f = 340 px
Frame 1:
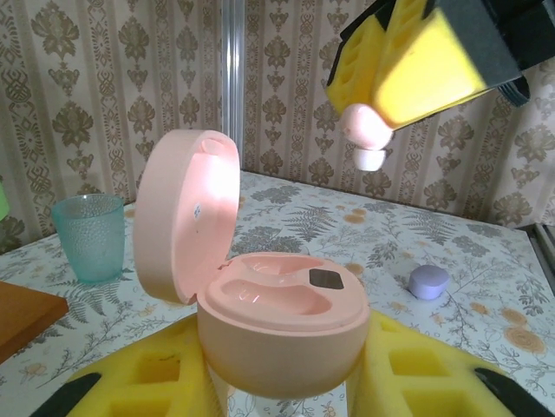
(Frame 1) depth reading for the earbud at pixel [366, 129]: 12.4 centimeters
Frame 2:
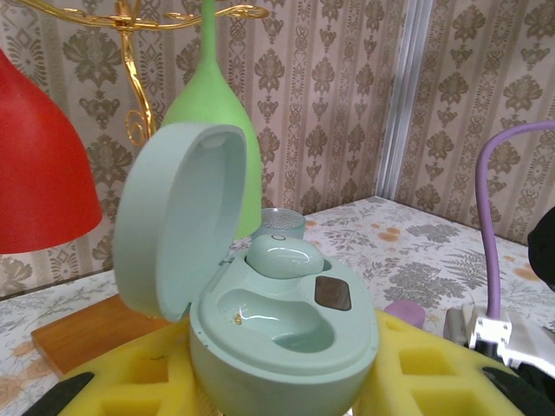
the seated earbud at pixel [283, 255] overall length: 2.1 centimeters
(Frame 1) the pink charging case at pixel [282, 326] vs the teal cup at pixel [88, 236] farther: the teal cup
